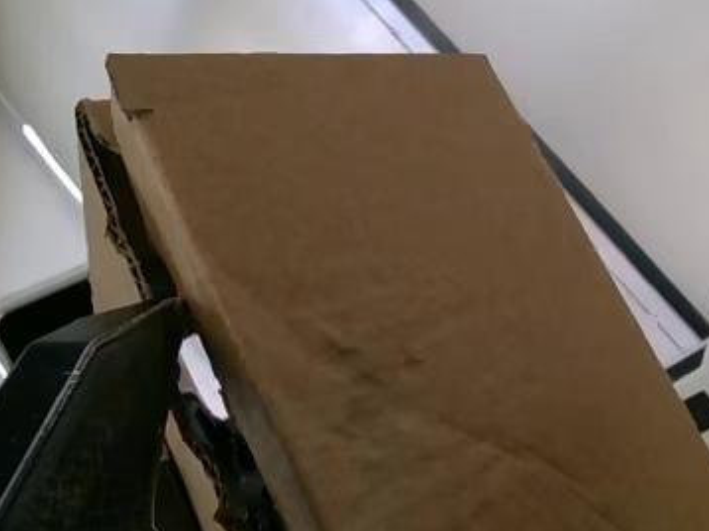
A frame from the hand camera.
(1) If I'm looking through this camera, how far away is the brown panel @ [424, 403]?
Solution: 3.7 inches.
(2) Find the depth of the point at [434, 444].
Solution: 3.6 inches.
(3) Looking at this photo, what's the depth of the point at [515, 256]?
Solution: 4.6 inches.
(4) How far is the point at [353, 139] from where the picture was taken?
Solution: 4.4 inches.
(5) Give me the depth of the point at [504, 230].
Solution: 4.6 inches.
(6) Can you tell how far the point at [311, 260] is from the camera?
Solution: 3.9 inches.
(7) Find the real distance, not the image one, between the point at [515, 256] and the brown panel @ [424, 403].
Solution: 1.3 inches.
